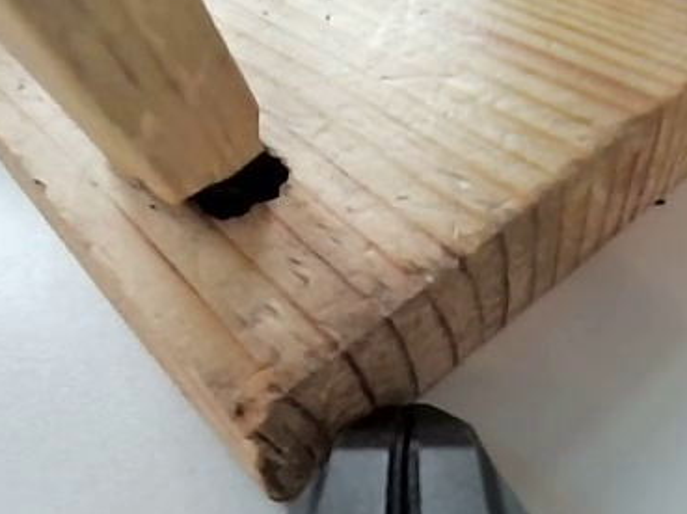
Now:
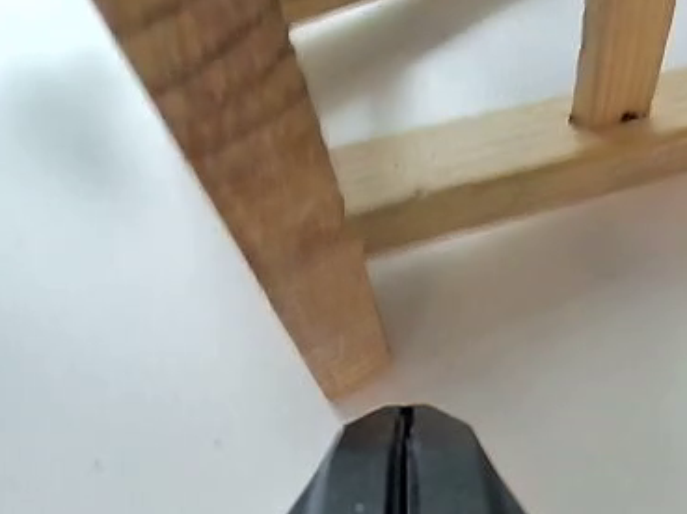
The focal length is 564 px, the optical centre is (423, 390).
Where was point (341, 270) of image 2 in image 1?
moved
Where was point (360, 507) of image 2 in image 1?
on the gripper
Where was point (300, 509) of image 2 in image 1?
on the gripper
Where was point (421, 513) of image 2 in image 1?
on the gripper
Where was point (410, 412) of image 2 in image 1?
on the gripper
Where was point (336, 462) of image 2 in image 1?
on the gripper
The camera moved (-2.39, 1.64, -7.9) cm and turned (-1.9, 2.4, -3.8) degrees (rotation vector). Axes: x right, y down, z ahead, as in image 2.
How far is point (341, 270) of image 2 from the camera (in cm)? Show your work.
In image 1: it moved, so can't triangulate
Depth ≈ 13.1 cm
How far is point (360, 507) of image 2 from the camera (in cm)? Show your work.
In image 1: it moves with the camera, so can't triangulate
Depth ≈ 6.9 cm
